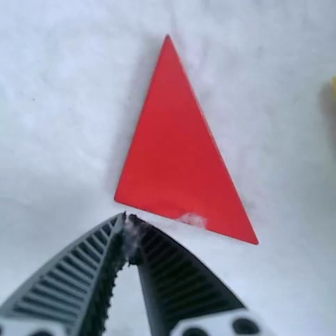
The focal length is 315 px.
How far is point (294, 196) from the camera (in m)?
0.143
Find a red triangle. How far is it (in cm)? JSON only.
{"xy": [176, 160], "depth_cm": 13.4}
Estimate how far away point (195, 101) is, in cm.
12.5
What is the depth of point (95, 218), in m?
0.149
